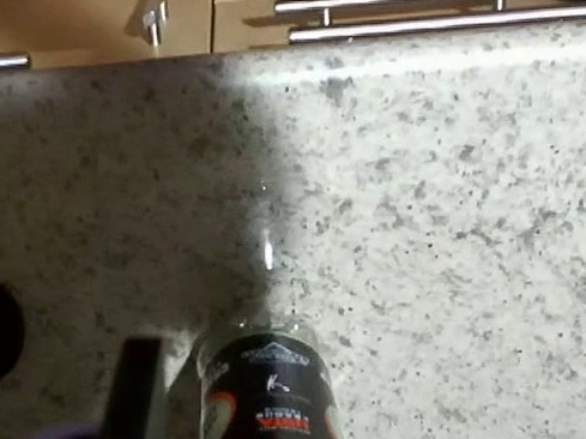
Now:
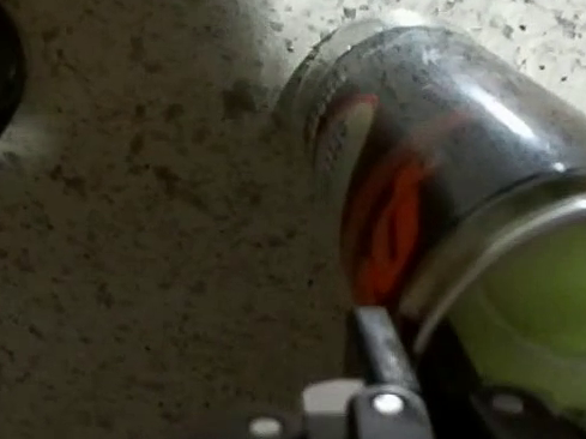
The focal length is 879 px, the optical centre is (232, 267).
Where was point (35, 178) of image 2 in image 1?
[30, 394]
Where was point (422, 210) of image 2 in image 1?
out of view
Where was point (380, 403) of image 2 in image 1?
on the gripper
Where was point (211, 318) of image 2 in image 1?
out of view
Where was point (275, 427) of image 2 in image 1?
on the gripper
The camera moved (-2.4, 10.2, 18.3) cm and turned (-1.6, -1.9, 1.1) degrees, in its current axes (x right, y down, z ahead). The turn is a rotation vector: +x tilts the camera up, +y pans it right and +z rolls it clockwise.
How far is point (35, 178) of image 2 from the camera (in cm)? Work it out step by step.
Match in image 1: (30, 394)
Lens distortion: small
Corrected for the turn = (30, 394) rotated by (1.6, 1.9, -1.1) degrees = (63, 372)
Disparity in y = 372 - 178 = 194 px
Pixels from centre = 372 - 267 = 105 px
Depth = (focal length * move down - pixels from centre * move ahead) / disparity = (879 * 10.2 - 105 * 18.3) / 194 = (8965.8 - 1921.5) / 194 = 7044.3 / 194 = 36.3 cm
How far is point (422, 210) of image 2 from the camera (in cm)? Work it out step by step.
Match in image 1: out of view, so can't triangulate
Depth: about 17.6 cm
